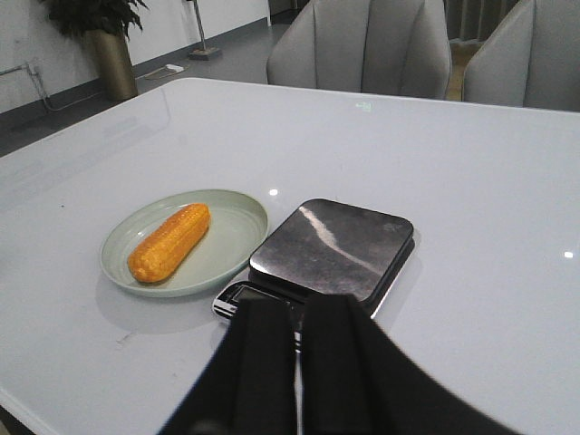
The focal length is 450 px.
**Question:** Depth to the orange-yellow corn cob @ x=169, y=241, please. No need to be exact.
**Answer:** roughly 49 centimeters

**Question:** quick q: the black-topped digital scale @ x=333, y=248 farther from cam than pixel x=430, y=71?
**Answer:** no

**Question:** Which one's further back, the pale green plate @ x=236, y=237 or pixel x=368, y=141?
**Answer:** pixel x=368, y=141

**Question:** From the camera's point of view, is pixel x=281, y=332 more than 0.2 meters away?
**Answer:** no

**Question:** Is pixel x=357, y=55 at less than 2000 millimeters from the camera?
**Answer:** yes

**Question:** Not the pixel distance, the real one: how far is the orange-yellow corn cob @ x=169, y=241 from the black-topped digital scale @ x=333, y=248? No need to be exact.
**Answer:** roughly 18 centimeters

